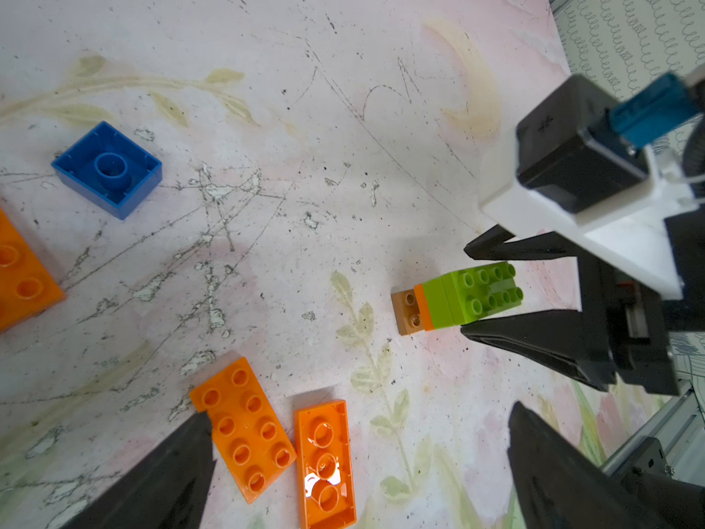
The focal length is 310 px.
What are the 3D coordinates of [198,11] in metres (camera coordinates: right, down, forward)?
(-0.110, -0.170, 0.221)

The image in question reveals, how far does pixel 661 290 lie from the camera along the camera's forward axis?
0.134 metres

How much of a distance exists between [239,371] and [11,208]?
0.131m

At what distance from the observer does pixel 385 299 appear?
0.817 feet

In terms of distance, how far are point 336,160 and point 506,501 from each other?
306 millimetres

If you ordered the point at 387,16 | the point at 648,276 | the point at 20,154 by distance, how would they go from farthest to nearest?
the point at 387,16
the point at 20,154
the point at 648,276

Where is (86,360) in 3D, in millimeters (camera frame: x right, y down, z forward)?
(-128, 43, 156)

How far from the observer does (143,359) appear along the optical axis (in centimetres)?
16.6

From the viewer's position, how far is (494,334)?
19.2cm

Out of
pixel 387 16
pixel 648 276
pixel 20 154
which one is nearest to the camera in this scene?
pixel 648 276

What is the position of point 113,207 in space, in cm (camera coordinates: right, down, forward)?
(-11.5, -2.6, 15.4)

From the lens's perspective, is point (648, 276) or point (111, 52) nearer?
point (648, 276)

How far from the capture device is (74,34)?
18.0 centimetres

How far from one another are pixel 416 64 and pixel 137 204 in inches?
11.93

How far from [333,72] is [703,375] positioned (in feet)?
2.440

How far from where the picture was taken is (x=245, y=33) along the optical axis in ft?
0.775

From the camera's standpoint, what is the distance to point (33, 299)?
14.1 centimetres

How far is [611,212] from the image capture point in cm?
10.6

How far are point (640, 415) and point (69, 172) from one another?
631mm

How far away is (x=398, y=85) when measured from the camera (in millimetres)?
311

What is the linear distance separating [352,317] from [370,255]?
0.162 feet

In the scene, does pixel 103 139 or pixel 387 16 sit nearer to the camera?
pixel 103 139

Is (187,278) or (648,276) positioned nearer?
(648,276)
